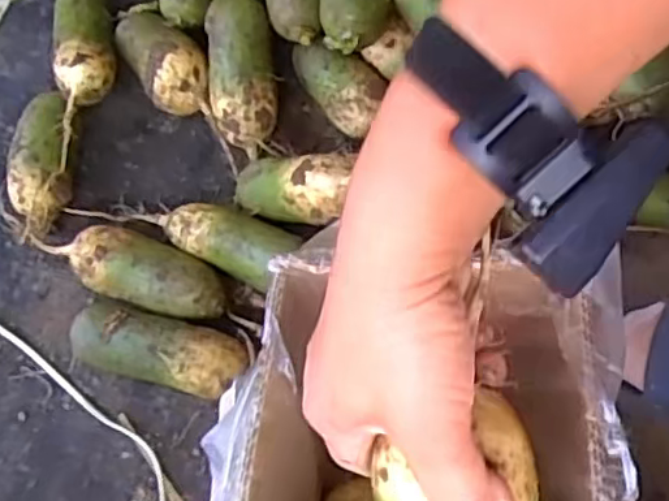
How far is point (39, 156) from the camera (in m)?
0.727
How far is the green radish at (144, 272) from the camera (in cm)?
70.6
